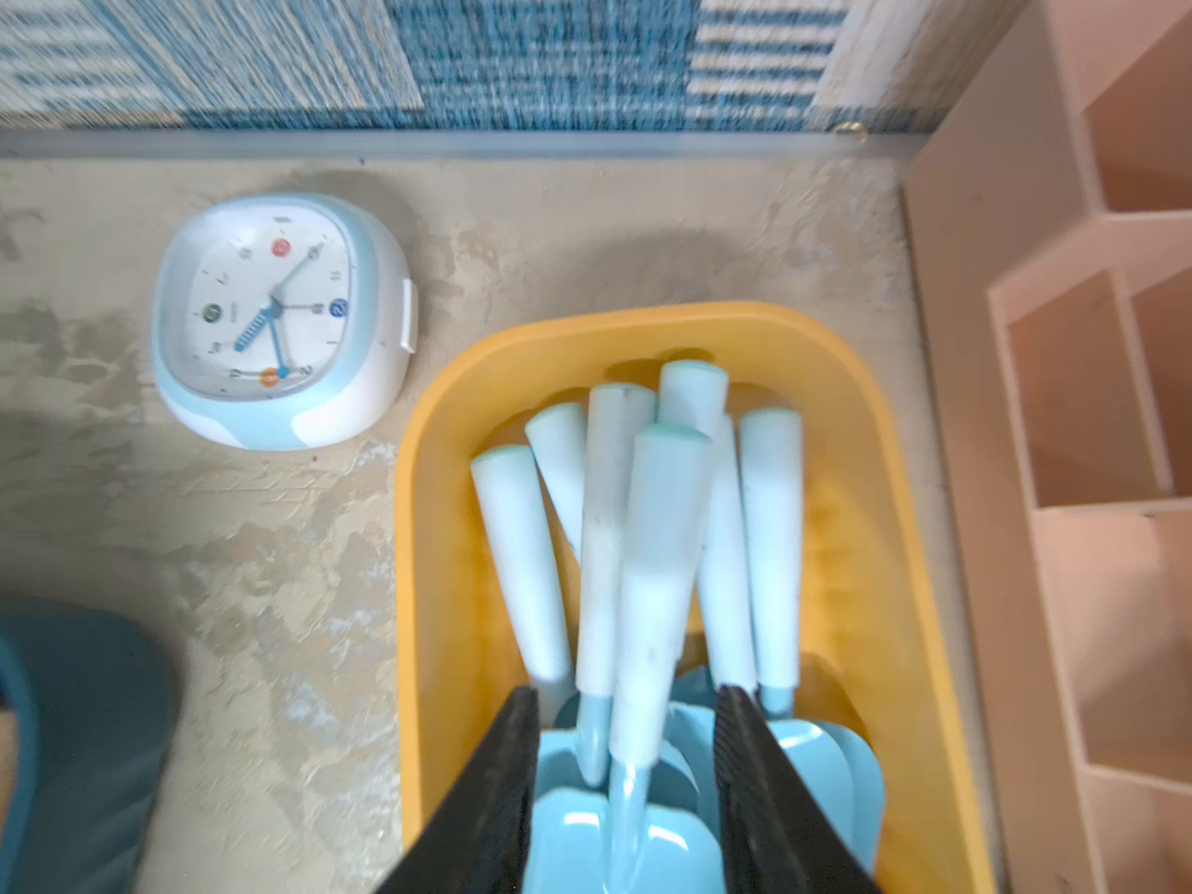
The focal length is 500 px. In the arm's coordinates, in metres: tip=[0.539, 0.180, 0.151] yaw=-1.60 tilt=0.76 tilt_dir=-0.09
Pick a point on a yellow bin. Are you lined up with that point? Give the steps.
Yellow bin: pixel (417, 582)
Where the gripper would land if it went straight down: (618, 677)
Gap right in the picture ≈ -0.064 m
Gap up in the picture ≈ 0.027 m
Picture right, in the arm's axes = (cos(yaw), sin(yaw)) = (cos(-1.60), sin(-1.60)) = (-0.029, -1.000)
Picture up, in the arm's axes = (-sin(yaw), cos(yaw)) = (1.000, -0.029)
Move = gap right · picture right + gap up · picture up = -0.064 · (-0.029, -1.000) + 0.027 · (1.000, -0.029) = (0.029, 0.063) m
Goal = tip + move = (0.539, 0.180) + (0.029, 0.063) = (0.568, 0.243) m
Length of the move = √(0.029² + 0.063²) = 0.069 m
Lined up (within 0.02 m)? 0.069 ≥ 0.02, so no
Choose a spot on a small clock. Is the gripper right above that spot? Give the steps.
Small clock: pixel (282, 322)
Where the gripper would land if it went straight down: (618, 677)
Gap right in the picture ≈ -0.141 m
Gap up in the picture ≈ 0.125 m
Picture right, in the arm's axes = (cos(yaw), sin(yaw)) = (cos(-1.60), sin(-1.60)) = (-0.029, -1.000)
Picture up, in the arm's axes = (-sin(yaw), cos(yaw)) = (1.000, -0.029)
Move = gap right · picture right + gap up · picture up = -0.141 · (-0.029, -1.000) + 0.125 · (1.000, -0.029) = (0.129, 0.137) m
Goal = tip + move = (0.539, 0.180) + (0.129, 0.137) = (0.668, 0.317) m
Length of the move = √(0.129² + 0.137²) = 0.188 m
Lined up (within 0.02 m)? 0.188 ≥ 0.02, so no
